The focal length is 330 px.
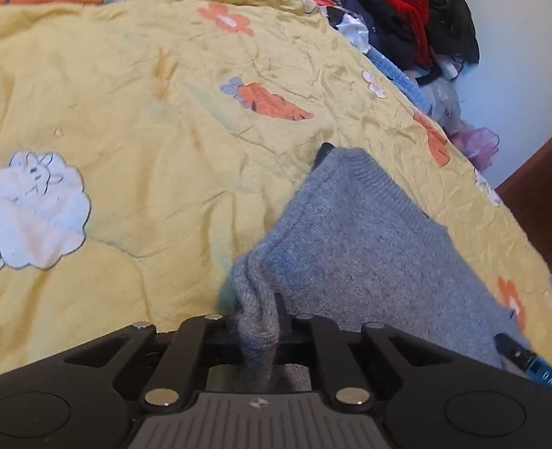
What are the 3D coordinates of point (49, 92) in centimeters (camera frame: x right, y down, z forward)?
(-15.0, -8.9, 16.5)

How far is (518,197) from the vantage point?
1900 millimetres

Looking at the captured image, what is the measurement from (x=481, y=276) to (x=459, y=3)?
1835 mm

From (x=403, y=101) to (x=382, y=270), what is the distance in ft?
1.676

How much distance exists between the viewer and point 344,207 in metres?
0.222

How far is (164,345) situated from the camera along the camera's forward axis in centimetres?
8.7

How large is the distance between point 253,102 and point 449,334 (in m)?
0.251

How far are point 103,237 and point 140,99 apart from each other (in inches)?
4.57

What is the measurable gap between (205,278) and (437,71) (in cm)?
194.7

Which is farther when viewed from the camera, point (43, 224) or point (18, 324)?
point (43, 224)

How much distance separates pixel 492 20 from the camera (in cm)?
150.8

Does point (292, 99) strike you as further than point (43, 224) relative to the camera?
Yes

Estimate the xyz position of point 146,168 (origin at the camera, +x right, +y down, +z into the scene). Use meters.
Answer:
(-0.074, -0.032, 0.175)

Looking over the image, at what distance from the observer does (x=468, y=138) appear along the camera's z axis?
173.4 cm

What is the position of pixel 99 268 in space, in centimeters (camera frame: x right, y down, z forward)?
(-7.9, 2.0, 13.1)

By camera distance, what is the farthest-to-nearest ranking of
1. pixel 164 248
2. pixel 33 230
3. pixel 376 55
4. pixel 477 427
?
pixel 376 55
pixel 164 248
pixel 33 230
pixel 477 427

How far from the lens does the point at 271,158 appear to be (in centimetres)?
24.2

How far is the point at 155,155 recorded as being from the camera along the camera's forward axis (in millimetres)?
184

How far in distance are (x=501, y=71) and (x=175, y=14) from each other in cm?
228.0

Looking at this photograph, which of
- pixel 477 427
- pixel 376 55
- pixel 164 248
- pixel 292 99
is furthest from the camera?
pixel 376 55

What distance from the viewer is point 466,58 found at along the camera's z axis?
1.682 meters

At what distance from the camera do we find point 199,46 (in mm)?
298

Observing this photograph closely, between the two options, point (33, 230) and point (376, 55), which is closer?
point (33, 230)
